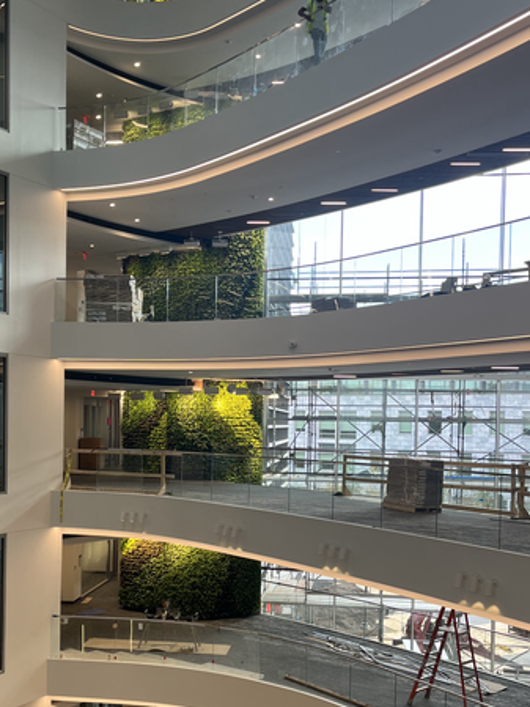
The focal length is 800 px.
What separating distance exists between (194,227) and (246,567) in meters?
7.60

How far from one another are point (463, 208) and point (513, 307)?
31.1ft

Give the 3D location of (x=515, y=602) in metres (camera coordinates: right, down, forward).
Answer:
(2.87, 2.85, 9.03)

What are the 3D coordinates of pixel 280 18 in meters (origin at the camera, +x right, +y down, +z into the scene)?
(0.28, -6.43, 16.20)

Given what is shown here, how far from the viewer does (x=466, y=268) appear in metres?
11.0

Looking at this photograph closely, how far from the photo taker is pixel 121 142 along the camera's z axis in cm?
1508

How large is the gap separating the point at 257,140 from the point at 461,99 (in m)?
3.25

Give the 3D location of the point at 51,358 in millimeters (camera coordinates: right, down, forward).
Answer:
(-3758, 89, 13857)

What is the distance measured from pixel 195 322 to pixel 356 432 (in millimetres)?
7852

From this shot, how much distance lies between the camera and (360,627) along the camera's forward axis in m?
18.6

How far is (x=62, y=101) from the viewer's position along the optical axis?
48.0 ft

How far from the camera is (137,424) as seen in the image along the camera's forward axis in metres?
18.5

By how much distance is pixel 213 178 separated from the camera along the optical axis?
14.2 meters

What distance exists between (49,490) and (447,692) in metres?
7.37

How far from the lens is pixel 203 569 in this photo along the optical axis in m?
16.9

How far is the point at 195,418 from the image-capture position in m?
18.0

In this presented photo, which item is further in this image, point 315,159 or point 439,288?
point 315,159

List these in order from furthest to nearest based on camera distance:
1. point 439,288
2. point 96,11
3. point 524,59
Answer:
point 96,11
point 439,288
point 524,59

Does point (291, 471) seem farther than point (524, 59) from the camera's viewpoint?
Yes

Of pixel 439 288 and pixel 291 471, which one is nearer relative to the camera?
pixel 439 288

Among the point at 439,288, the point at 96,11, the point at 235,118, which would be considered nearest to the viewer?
the point at 439,288

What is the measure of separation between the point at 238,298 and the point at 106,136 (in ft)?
13.5

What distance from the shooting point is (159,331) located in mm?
13965
